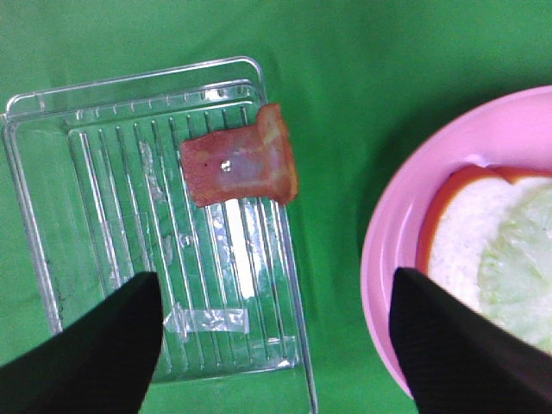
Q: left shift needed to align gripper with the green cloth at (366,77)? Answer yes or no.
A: no
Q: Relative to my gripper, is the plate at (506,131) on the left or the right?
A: right
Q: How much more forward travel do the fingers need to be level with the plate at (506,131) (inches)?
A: 5.1 in
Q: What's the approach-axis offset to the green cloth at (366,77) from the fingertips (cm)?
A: 15.4 cm
